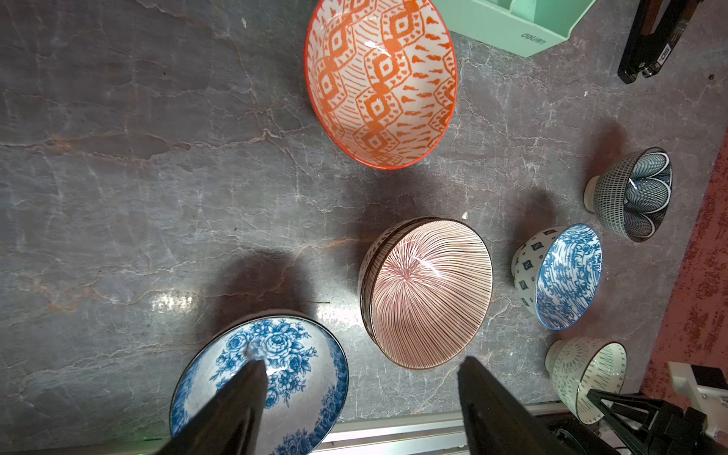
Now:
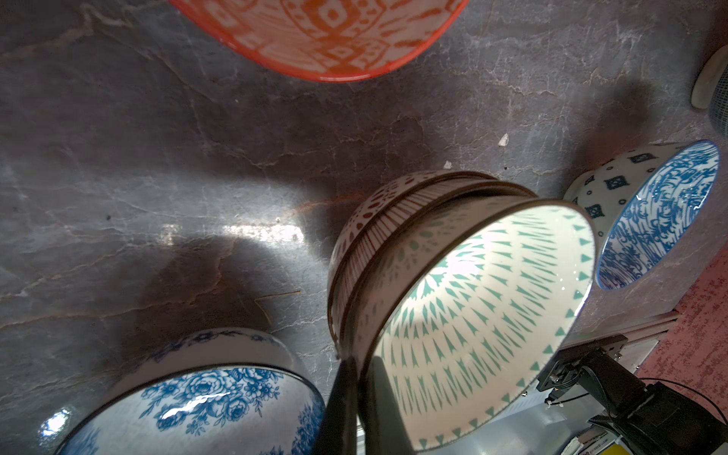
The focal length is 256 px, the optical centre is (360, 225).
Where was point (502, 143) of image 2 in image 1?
[464, 217]
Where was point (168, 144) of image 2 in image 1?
[279, 193]
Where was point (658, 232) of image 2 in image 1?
[580, 289]
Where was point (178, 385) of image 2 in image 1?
[236, 362]
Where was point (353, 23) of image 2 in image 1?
[384, 146]
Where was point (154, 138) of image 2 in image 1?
[274, 189]
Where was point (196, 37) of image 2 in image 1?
[307, 145]
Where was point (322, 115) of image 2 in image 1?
[360, 188]
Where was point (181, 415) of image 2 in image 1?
hidden
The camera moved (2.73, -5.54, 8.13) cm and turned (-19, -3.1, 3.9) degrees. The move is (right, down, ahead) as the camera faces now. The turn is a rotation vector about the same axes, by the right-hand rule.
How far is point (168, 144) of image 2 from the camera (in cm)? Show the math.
In image 1: (279, 193)
Lens distortion: small
Corrected for the turn = (279, 193) rotated by (19, 3.1, -3.9) degrees = (282, 107)
Shift in x = 282 - 168 = 114 px
Pixels from centre = 282 - 360 = -78 px
Depth = (focal length * move right - pixels from centre * move ahead) / shift = (256 * 2.73 - (-78) * 8.13) / 114 = (698.88 - (-634.14)) / 114 = 1333.02 / 114 = 11.7 cm
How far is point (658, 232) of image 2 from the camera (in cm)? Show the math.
In image 1: (580, 289)
Lens distortion: small
Corrected for the turn = (580, 289) rotated by (19, 3.1, -3.9) degrees = (602, 188)
Shift in x = 602 - 658 = -56 px
Pixels from centre = 602 - 360 = 242 px
Depth = (focal length * move right - pixels from centre * move ahead) / shift = (256 * 2.73 - 242 * 8.13) / (-56) = (698.88 - 1967.46) / (-56) = -1268.58 / (-56) = 22.7 cm
